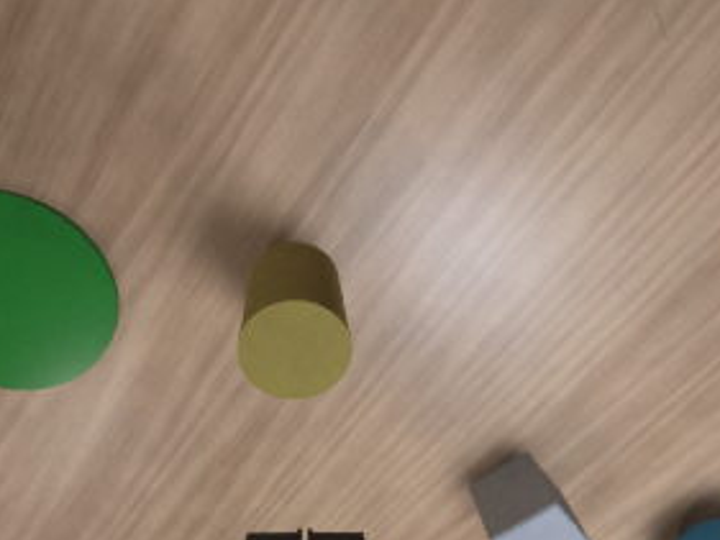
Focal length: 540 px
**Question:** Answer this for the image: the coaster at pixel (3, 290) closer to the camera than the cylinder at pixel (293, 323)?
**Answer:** no

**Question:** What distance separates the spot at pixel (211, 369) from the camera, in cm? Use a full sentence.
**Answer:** From where the picture was taken, the spot at pixel (211, 369) is about 24.3 centimeters away.

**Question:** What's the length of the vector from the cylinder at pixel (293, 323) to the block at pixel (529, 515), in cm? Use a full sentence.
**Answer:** The vector from the cylinder at pixel (293, 323) to the block at pixel (529, 515) has a length of 15.8 centimeters.

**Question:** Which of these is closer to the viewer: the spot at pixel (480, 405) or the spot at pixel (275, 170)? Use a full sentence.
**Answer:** Of the spot at pixel (480, 405) and the spot at pixel (275, 170), the one in front from the camera's view is the spot at pixel (275, 170).

